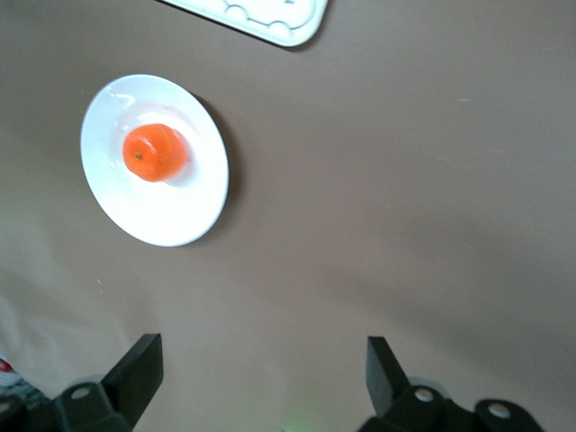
Which way should you move, and how far in each direction, so you point directly at the cream rectangular bear-printed tray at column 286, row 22, in cm? Answer in a sentence. -> Shift it 0.9 cm right and 25.0 cm up.
Looking down the gripper's axis, how far ahead of the tips is the round plain white plate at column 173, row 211, in cm? Tell me briefly. -> Around 34.1 cm forward.
To grab the round plain white plate, do I steer left or right? Tell me briefly. -> Left, I think.
what sideways move puts the gripper in line with the orange, in cm? Tell me briefly. -> Looks like 15.0 cm left.
